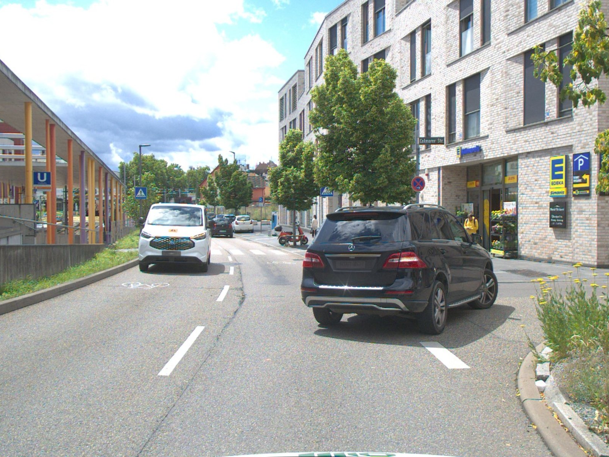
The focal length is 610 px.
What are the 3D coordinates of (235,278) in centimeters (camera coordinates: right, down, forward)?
(-186, 129, 1654)

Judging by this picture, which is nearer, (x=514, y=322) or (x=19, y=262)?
(x=514, y=322)

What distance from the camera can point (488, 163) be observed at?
27515mm

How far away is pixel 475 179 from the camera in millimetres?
28431

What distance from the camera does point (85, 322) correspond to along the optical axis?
9.16 meters

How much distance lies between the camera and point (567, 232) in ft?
63.6

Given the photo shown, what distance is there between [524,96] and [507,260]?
5626 mm

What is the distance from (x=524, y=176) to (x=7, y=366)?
18.9 metres

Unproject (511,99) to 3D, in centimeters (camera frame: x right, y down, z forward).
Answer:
(757, -449, 2235)

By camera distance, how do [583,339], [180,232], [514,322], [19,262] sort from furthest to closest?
1. [180,232]
2. [19,262]
3. [514,322]
4. [583,339]

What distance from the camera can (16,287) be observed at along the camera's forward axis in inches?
438

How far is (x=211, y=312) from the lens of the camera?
34.8 ft

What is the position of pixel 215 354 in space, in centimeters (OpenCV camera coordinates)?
(-105, 142, 730)

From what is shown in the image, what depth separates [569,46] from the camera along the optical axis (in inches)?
158

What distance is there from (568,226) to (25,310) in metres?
15.9

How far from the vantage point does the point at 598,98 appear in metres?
4.05

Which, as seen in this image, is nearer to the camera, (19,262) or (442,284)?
(442,284)

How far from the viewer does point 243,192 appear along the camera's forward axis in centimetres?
5858

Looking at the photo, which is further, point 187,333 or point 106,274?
point 106,274

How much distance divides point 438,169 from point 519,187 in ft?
22.6

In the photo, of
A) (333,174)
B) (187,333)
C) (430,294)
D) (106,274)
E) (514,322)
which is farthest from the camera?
(333,174)

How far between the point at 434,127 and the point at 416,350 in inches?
888

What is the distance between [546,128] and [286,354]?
1595cm
